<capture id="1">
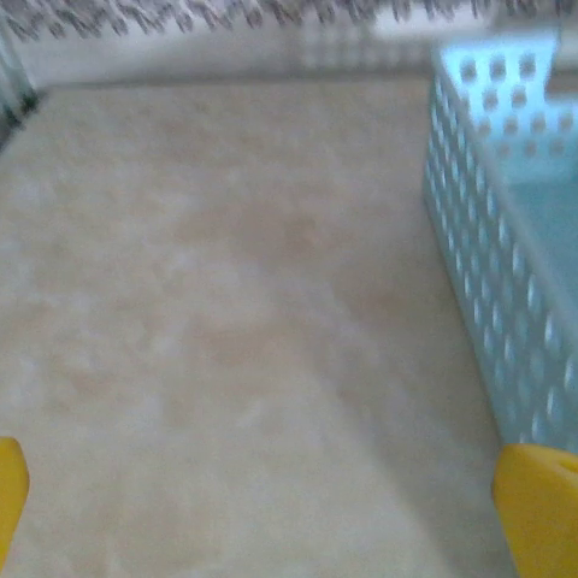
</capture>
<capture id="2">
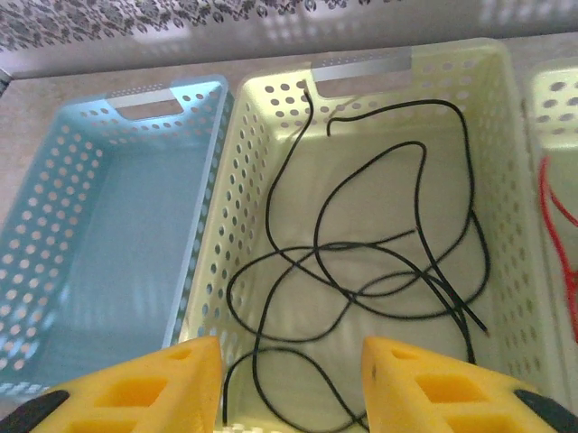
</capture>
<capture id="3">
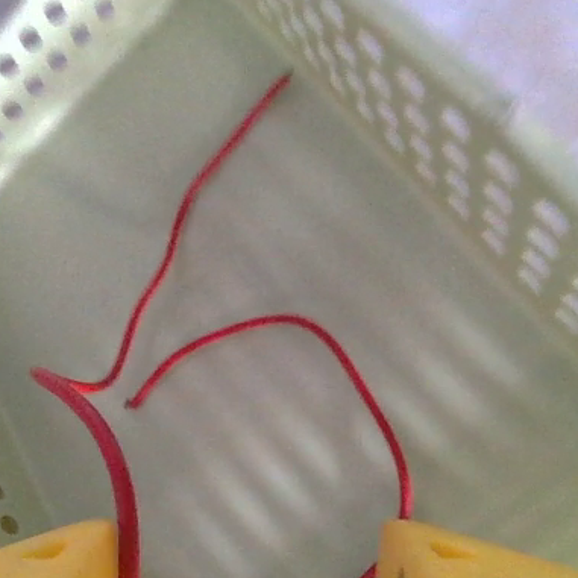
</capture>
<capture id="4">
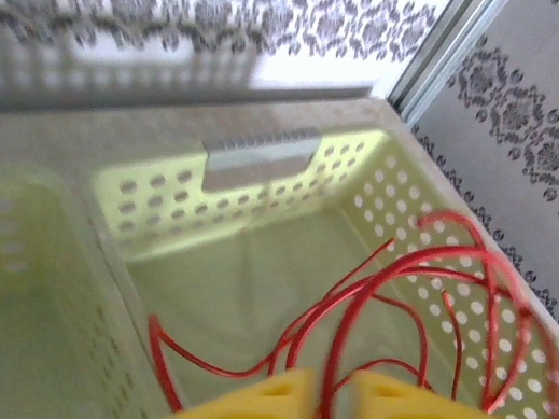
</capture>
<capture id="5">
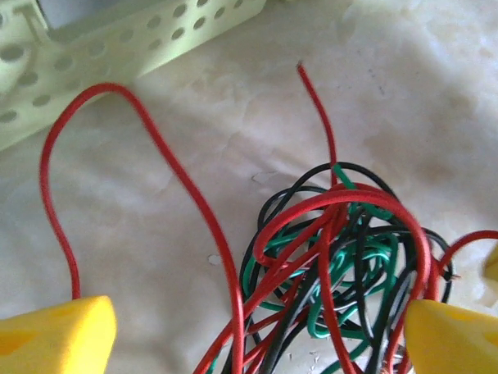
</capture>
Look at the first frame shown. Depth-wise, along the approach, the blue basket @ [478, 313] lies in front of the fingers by eleven centimetres.
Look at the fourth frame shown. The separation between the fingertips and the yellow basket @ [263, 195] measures twenty centimetres.
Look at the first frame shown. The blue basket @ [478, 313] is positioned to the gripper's right.
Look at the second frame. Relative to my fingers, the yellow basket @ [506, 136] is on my right.
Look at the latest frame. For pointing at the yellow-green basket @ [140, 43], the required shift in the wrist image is up.
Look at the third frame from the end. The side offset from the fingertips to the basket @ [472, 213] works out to seven centimetres right.
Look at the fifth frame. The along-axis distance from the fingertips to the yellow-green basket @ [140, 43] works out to ten centimetres.
